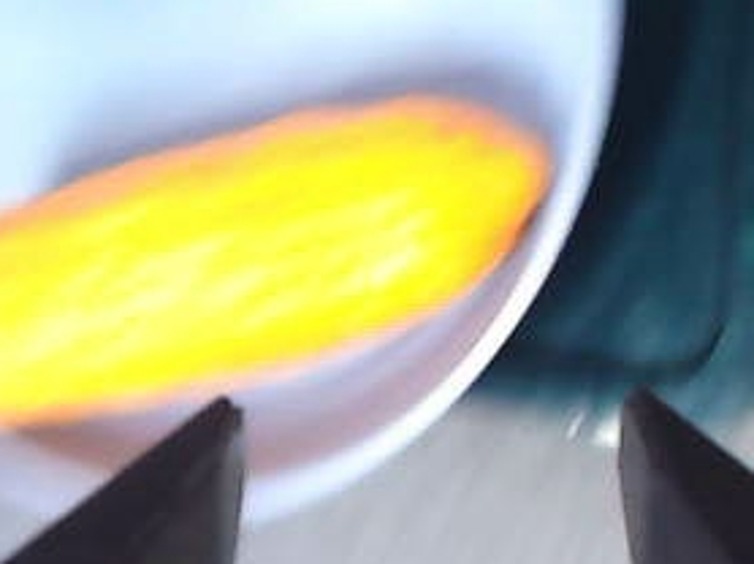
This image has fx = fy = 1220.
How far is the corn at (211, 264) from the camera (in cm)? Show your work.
Actual size ≈ 4.6 cm
Endpoints: (178, 149), (246, 384)
Apparent size = √((246 − 178)² + (384 − 149)²) = 245 px
Depth = focal length × actual size ÷ apparent size = 1220 × 4.6 ÷ 245 = 22.9 cm
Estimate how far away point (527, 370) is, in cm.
23.5
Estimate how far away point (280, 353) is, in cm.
22.2
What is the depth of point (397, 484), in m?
0.253
